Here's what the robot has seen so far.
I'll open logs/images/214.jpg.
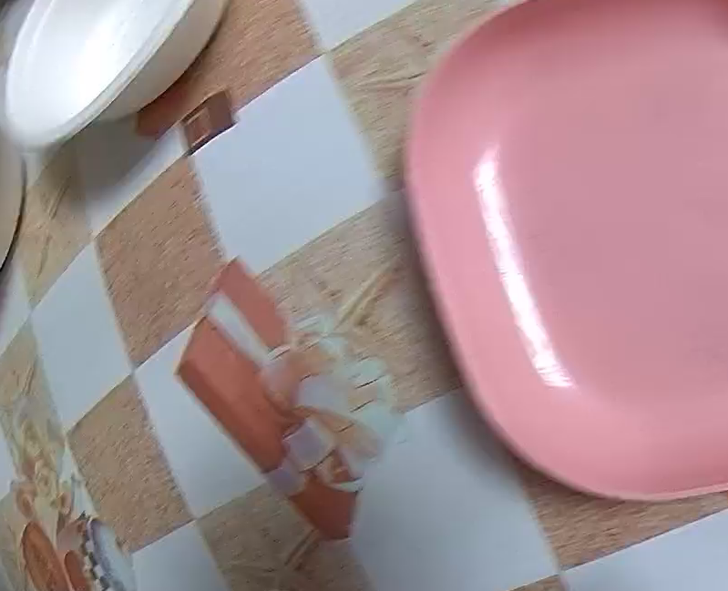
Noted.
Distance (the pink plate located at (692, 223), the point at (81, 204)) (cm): 22
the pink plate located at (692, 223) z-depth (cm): 12
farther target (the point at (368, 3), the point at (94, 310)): point at (94, 310)
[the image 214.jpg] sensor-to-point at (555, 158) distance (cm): 14
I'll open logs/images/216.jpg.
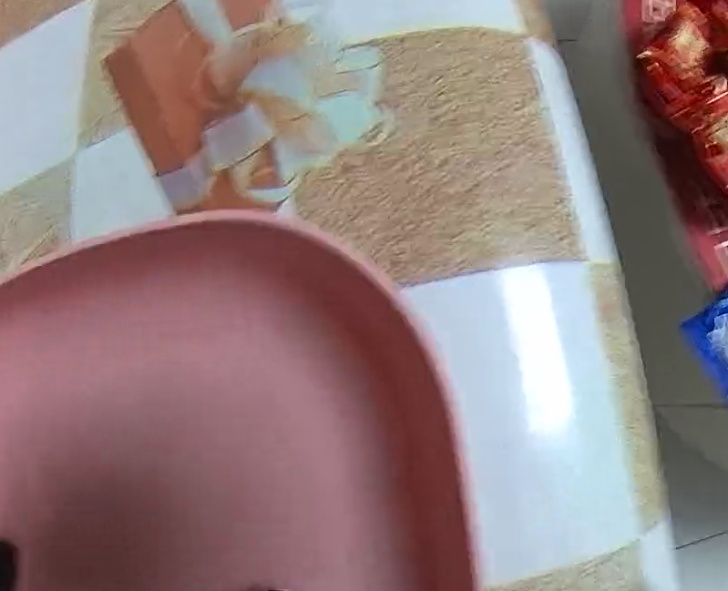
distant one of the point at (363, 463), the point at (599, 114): point at (599, 114)
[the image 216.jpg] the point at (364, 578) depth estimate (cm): 10
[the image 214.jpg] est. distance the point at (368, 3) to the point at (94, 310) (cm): 15
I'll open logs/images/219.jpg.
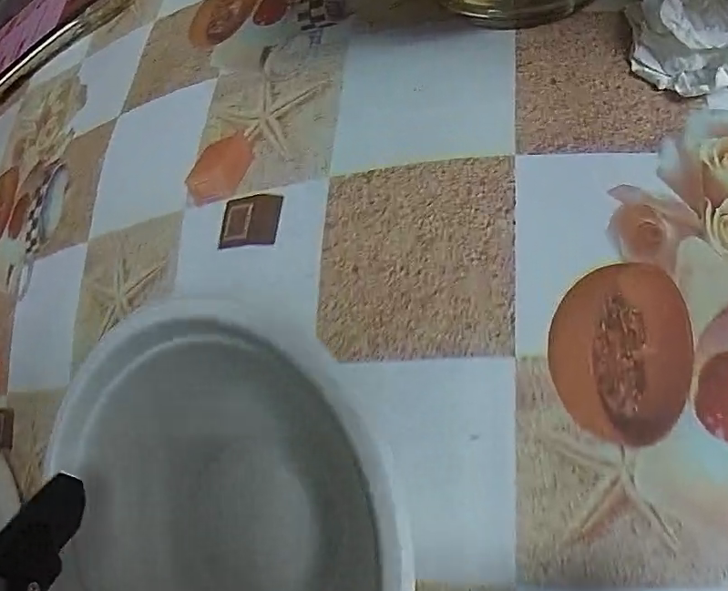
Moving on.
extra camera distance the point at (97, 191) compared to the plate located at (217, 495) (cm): 7
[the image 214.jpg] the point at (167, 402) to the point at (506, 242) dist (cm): 12
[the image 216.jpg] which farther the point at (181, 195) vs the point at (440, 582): point at (181, 195)
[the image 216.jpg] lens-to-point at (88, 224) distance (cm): 12
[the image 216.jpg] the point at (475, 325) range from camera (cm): 11
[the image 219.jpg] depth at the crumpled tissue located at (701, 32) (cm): 15
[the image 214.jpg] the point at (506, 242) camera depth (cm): 14
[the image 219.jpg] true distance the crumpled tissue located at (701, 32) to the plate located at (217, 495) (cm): 23
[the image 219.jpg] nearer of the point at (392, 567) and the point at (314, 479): point at (392, 567)
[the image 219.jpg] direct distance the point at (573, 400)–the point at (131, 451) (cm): 15
